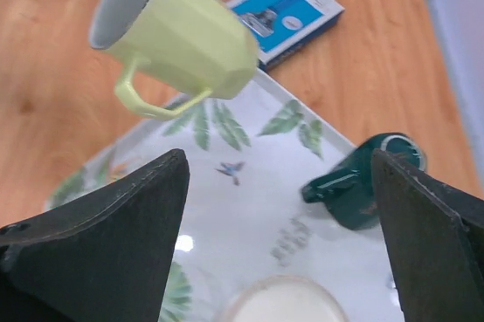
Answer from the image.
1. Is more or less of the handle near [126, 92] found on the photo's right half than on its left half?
less
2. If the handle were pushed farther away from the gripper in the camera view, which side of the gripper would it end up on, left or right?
left
